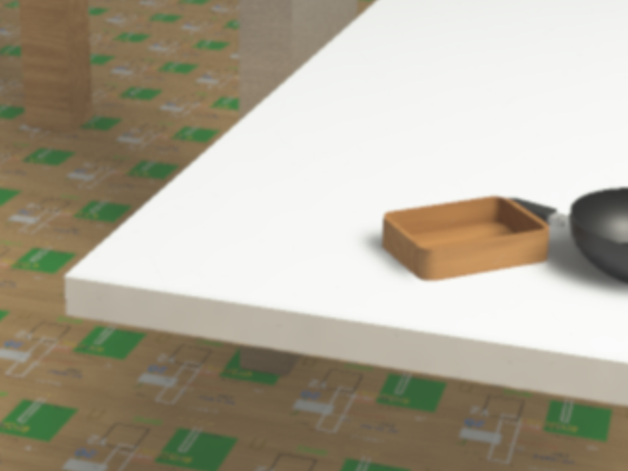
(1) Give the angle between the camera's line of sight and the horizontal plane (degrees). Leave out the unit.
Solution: 23
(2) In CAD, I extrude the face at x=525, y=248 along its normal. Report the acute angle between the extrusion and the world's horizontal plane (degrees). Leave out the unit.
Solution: 0
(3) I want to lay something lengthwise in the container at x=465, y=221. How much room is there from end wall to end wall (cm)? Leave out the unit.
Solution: 9
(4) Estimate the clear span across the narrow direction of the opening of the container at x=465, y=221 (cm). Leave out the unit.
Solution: 6
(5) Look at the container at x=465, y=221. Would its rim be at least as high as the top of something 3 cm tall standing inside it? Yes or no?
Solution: no
